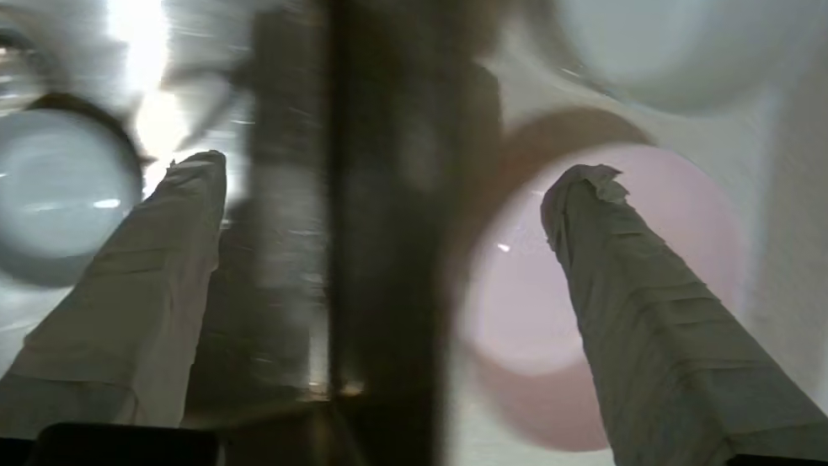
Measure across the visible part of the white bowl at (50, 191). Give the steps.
Real size ≈ 13.5 cm
Opposite edges: (50, 109), (50, 284)
Size in the image = 284 - 109 = 175 px
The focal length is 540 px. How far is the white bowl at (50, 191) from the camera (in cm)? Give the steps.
Distance from the camera = focal length · real size / size in the image = 540 · 13.5 / 175 = 41.7 cm
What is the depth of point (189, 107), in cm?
43.0
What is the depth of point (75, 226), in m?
0.422
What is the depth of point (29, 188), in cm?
41.0
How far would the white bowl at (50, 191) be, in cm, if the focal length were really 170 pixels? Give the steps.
Distance from the camera = focal length · real size / size in the image = 170 · 13.5 / 175 = 13.1 cm
